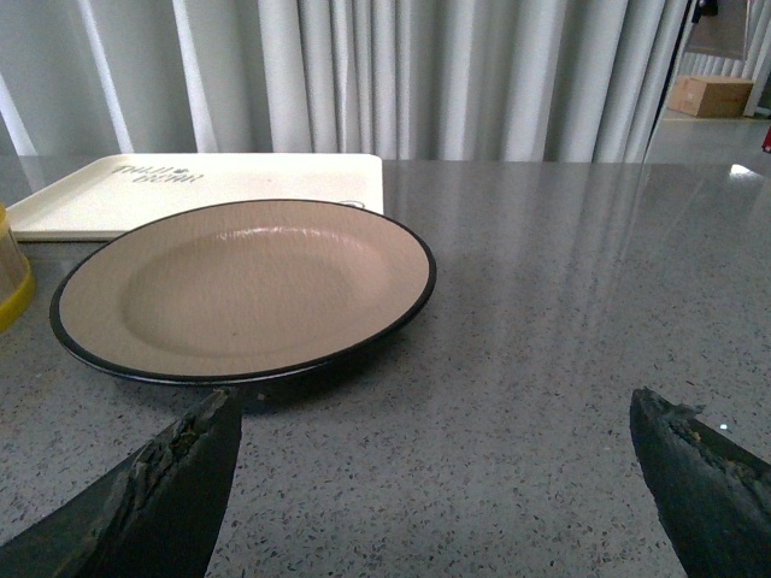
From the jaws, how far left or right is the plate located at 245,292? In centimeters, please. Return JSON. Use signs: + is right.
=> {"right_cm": -10}
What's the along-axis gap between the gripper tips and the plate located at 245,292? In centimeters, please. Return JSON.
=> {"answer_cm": 21}
